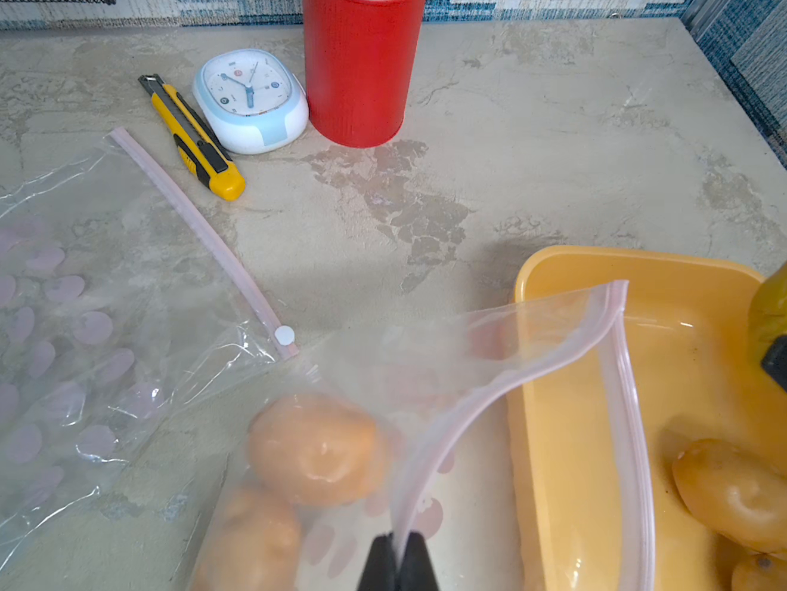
| breadth of the clock @ (247, 94) | 95 millimetres. |
